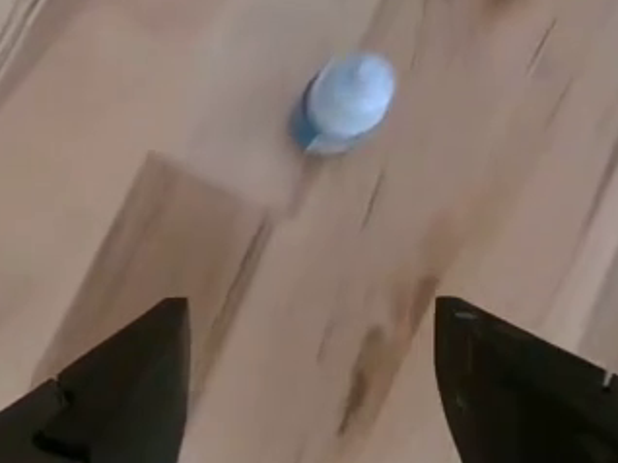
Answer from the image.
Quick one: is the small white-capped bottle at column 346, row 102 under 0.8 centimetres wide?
No.
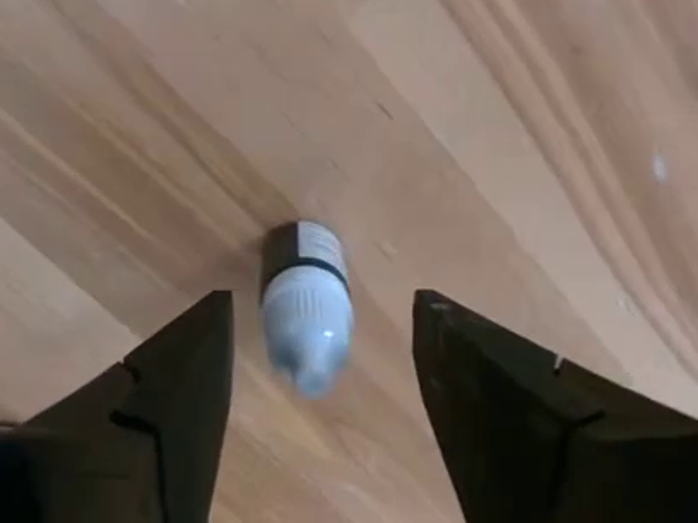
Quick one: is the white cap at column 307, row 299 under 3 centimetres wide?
Yes.
